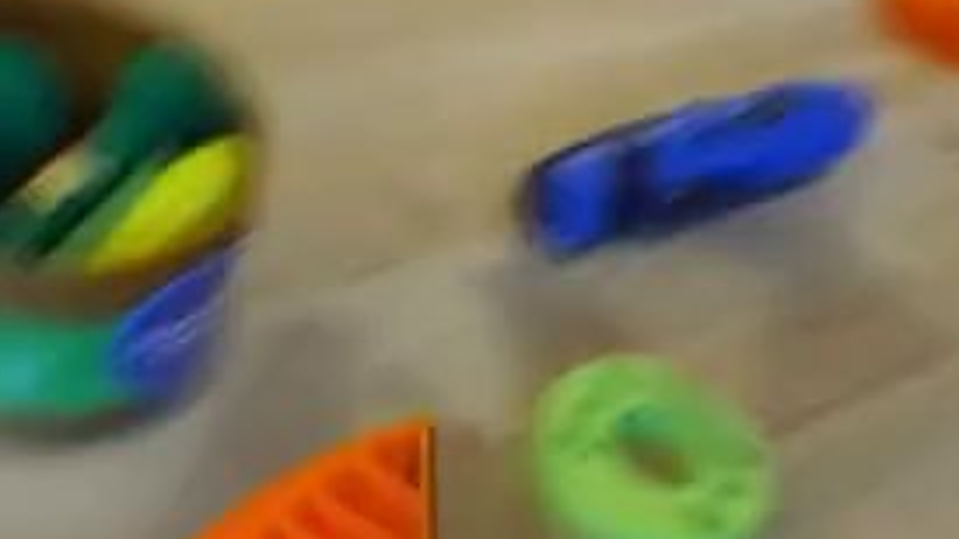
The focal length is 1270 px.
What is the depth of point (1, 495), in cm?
40.6
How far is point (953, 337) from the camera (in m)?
0.587
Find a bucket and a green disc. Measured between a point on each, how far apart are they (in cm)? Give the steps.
Bucket: at (40, 348), depth: about 36.9 cm
Green disc: at (652, 467), depth: about 48.2 cm
Gap in the image plane: about 20.0 cm
Depth gap = 48.2 - 36.9 = 11.3 cm
Distance = sqrt(gap in the image plane^2 + depth gap^2) = sqrt(20.0^2 + 11.3^2) = 23.0 cm
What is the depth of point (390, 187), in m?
0.550
